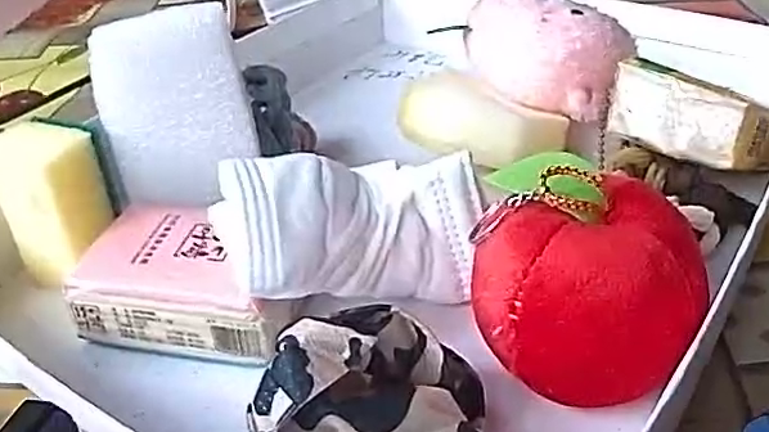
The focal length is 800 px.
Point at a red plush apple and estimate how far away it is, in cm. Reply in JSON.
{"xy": [585, 289], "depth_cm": 18.7}
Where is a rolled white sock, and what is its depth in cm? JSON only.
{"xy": [345, 223], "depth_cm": 22.4}
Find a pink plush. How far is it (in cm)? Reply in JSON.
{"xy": [542, 44], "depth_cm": 28.1}
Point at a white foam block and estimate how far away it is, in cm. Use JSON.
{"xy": [169, 95], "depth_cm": 25.8}
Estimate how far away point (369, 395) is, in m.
0.173
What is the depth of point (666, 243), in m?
0.197
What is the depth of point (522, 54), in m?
0.285
